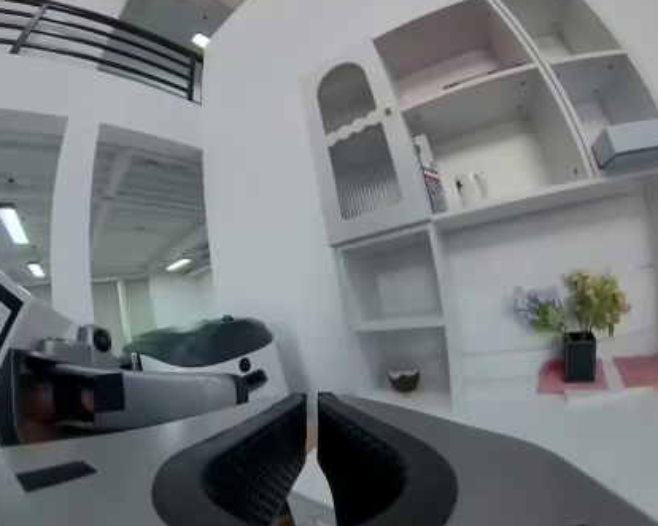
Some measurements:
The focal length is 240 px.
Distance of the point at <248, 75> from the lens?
Somewhere near 133.7 centimeters.
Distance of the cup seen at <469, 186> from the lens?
Somewhere near 55.3 centimeters.
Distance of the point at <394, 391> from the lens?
Somewhere near 70.9 centimeters.
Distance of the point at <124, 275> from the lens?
Somewhere near 493.4 centimeters.
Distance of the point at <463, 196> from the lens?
Somewhere near 57.6 centimeters.
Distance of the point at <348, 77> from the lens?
Somewhere near 66.8 centimeters.
